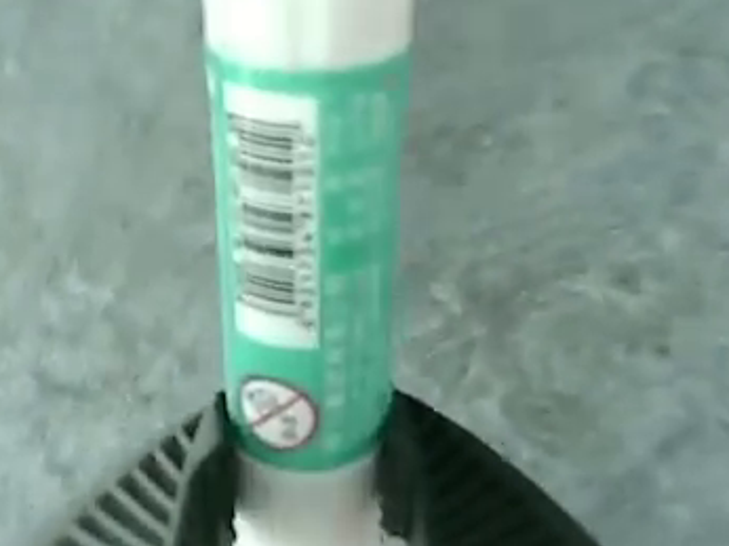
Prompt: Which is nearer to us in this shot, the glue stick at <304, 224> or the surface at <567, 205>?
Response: glue stick at <304, 224>

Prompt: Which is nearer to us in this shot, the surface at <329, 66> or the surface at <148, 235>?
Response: surface at <329, 66>

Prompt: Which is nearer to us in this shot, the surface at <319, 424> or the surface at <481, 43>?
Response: surface at <319, 424>

